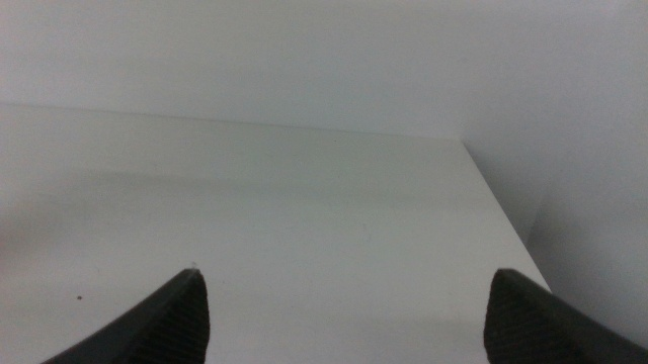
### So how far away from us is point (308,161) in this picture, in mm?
549 mm.

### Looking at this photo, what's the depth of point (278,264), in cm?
37.9 cm.

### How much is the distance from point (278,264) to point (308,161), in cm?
19.5 cm.

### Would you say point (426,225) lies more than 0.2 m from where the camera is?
Yep.

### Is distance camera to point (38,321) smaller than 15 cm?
Nope.

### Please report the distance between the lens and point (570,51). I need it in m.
0.587 m.

